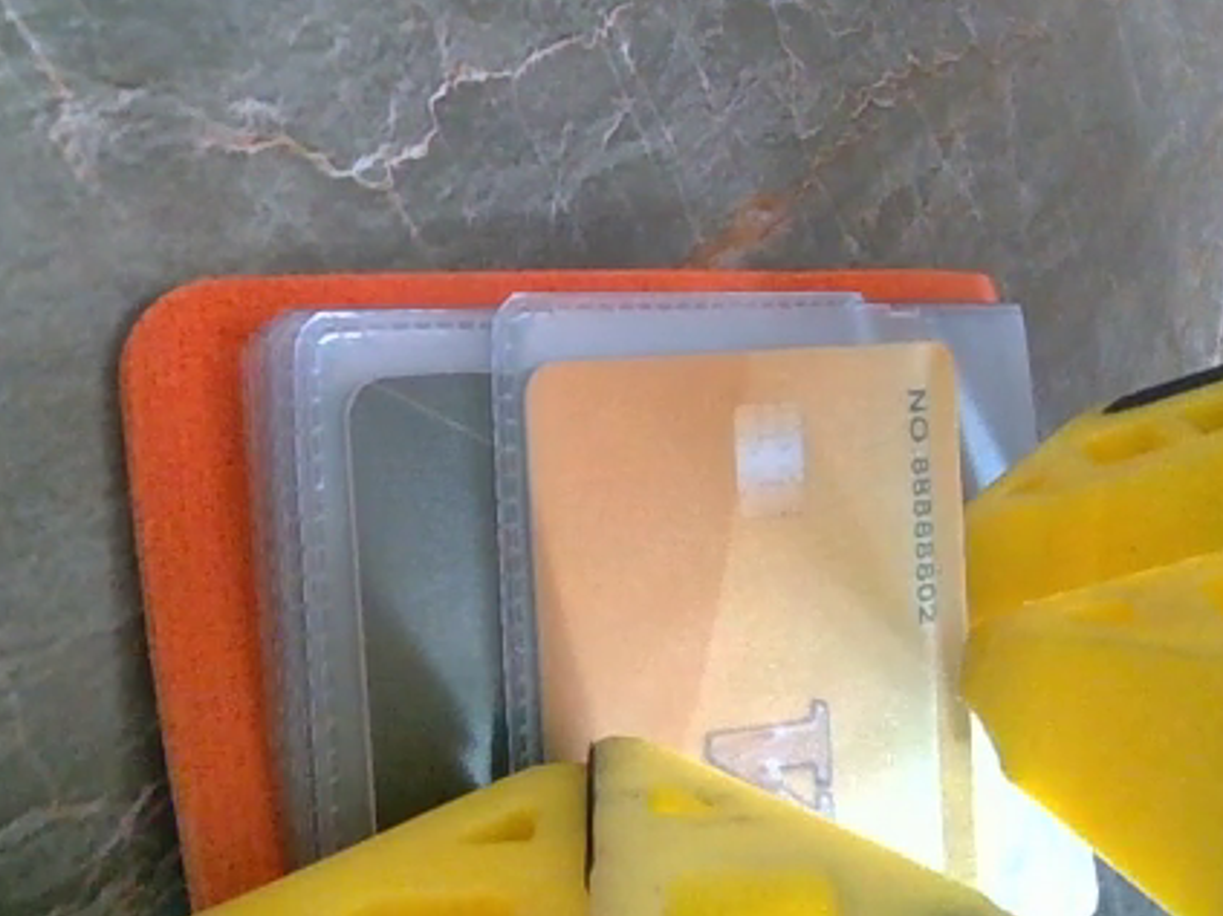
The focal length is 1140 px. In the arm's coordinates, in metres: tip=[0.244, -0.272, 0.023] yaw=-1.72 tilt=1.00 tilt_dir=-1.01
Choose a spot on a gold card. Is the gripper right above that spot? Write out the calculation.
Gold card: at (738, 562)
Spot straight below the gripper: (486, 784)
Offset right in the picture ≈ 0.014 m
Offset up in the picture ≈ 0.019 m
Picture right, in the arm's axes = (cos(yaw), sin(yaw)) = (cos(-1.72), sin(-1.72)) = (-0.149, -0.989)
Picture up, in the arm's axes = (-sin(yaw), cos(yaw)) = (0.989, -0.149)
Move = offset right × picture right + offset up × picture up = 0.014 × (-0.149, -0.989) + 0.019 × (0.989, -0.149) = (0.017, -0.017) m
Goal = tip + move = (0.244, -0.272) + (0.017, -0.017) = (0.261, -0.289) m
Distance to move = √(0.017² + (-0.017)²) = 0.024 m
Lined up (within 0.02 m)? 0.024 ≥ 0.02, so no
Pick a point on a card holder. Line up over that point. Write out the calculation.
Card holder: at (198, 562)
Spot straight below the gripper: (486, 784)
Offset right in the picture ≈ -0.031 m
Offset up in the picture ≈ 0.021 m
Picture right, in the arm's axes = (cos(yaw), sin(yaw)) = (cos(-1.72), sin(-1.72)) = (-0.149, -0.989)
Picture up, in the arm's axes = (-sin(yaw), cos(yaw)) = (0.989, -0.149)
Move = offset right × picture right + offset up × picture up = -0.031 × (-0.149, -0.989) + 0.021 × (0.989, -0.149) = (0.025, 0.028) m
Goal = tip + move = (0.244, -0.272) + (0.025, 0.028) = (0.269, -0.244) m
Distance to move = √(0.025² + 0.028²) = 0.038 m
Lined up before the move (within 0.02 m)? 0.038 ≥ 0.02, so no
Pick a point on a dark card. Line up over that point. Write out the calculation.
Dark card: at (420, 562)
Spot straight below the gripper: (486, 784)
Offset right in the picture ≈ -0.016 m
Offset up in the picture ≈ 0.020 m
Picture right, in the arm's axes = (cos(yaw), sin(yaw)) = (cos(-1.72), sin(-1.72)) = (-0.149, -0.989)
Picture up, in the arm's axes = (-sin(yaw), cos(yaw)) = (0.989, -0.149)
Move = offset right × picture right + offset up × picture up = -0.016 × (-0.149, -0.989) + 0.020 × (0.989, -0.149) = (0.022, 0.013) m
Goal = tip + move = (0.244, -0.272) + (0.022, 0.013) = (0.266, -0.259) m
Distance to move = √(0.022² + 0.013²) = 0.026 m
Lined up before the move (within 0.02 m)? 0.026 ≥ 0.02, so no
